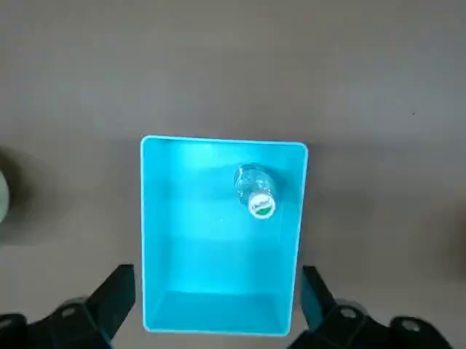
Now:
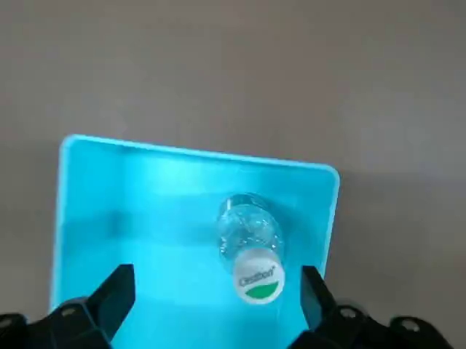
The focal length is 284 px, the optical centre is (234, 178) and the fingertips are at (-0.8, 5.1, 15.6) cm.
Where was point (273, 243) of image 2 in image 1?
[269, 189]
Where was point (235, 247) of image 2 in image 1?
[248, 193]
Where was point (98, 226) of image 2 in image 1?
[162, 192]
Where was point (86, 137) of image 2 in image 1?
[154, 136]
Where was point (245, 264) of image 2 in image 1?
[254, 198]
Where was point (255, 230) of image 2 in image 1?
[259, 184]
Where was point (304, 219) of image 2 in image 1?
[288, 178]
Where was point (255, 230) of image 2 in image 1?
[259, 183]
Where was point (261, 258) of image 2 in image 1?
[262, 195]
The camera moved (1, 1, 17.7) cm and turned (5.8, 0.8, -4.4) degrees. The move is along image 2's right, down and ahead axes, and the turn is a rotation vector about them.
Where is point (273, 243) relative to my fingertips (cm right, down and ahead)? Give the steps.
In image 1: (269, 189)
Lens distortion: small
Without the rotation = (269, 189) rotated by (-5.8, -0.8, 4.4) degrees = (263, 220)
Shift in y = 220 - 243 = -23 px
Pixels from centre = 220 - 178 = 42 px
Depth = (focal length * move down - pixels from centre * move ahead) / shift = (284 * 1 - 42 * 17.7) / (-23) = (284 - 743.4) / (-23) = -459.4 / (-23) = 20.0 cm
Right of the camera = (x - centre x) * depth / focal length = (273 - 234) * 20.0 / 284 = 2.7 cm
Down from the camera = (y - centre y) * depth / focal length = (243 - 178) * 20.0 / 284 = 4.6 cm
Offset = (right, down, depth) - fingertips = (2.7, 4.6, 20.0) - (-0.8, 5.1, 15.6) = (3.5, -0.5, 4.4) cm
Would closing now pinch that exact spot? no
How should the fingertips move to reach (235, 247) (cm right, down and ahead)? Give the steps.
In image 1: (248, 193)
Lens distortion: small
Without the rotation = (248, 193) rotated by (-5.8, -0.8, 4.4) degrees = (242, 223)
Shift in y = 223 - 247 = -24 px
Pixels from centre = 223 - 178 = 45 px
Depth = (focal length * move down - pixels from centre * move ahead) / shift = (284 * 1 - 45 * 17.7) / (-24) = (284 - 796.5) / (-24) = -512.5 / (-24) = 21.4 cm
Right of the camera = (x - centre x) * depth / focal length = (235 - 234) * 21.4 / 284 = 0.1 cm
Down from the camera = (y - centre y) * depth / focal length = (247 - 178) * 21.4 / 284 = 5.2 cm
Offset = (right, down, depth) - fingertips = (0.1, 5.2, 21.4) - (-0.8, 5.1, 15.6) = (0.9, 0.1, 5.8) cm
Would closing now pinch that exact spot? no
